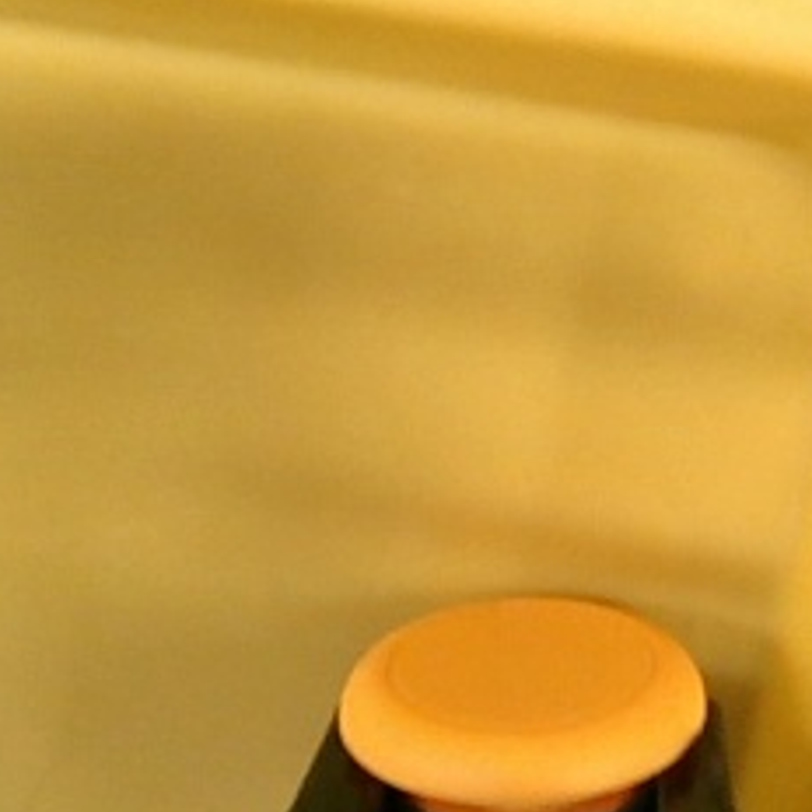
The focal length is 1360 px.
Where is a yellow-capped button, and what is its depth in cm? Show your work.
Pixel: (519, 715)
Edges: (341, 714), (701, 714)
Size in pixels = 701 - 341 = 360 px
Actual size: about 3.6 cm
Distance from the camera = focal length * actual size / size in pixels = 1360 * 3.6 / 360 = 13.6 cm
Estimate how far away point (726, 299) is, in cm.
15.4
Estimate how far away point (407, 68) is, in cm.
14.7
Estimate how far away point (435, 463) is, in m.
0.16
